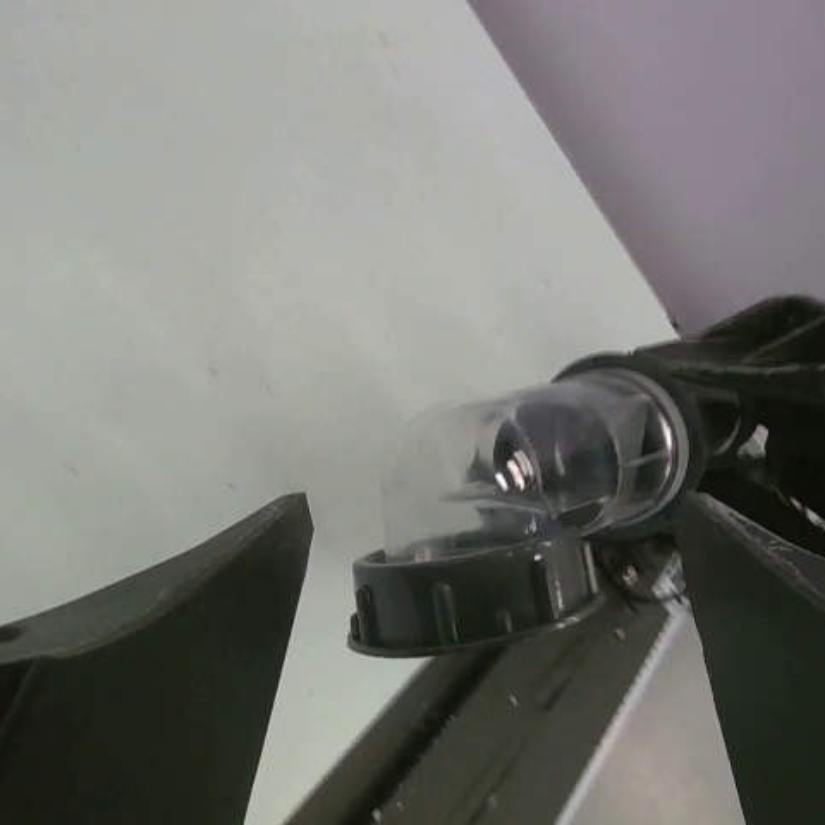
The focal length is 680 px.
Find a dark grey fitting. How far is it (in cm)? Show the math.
Location: (506, 592)
Edges: (356, 610), (593, 571)
Apparent size = sqrt((593 - 356)^2 + (610 - 571)^2) = 240 px
Real size: about 6.1 cm
Depth = focal length * real size / apparent size = 680 * 6.1 / 240 = 17.3 cm
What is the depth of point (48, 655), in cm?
6.9
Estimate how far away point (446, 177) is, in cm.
64.8
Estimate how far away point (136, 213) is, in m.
0.444
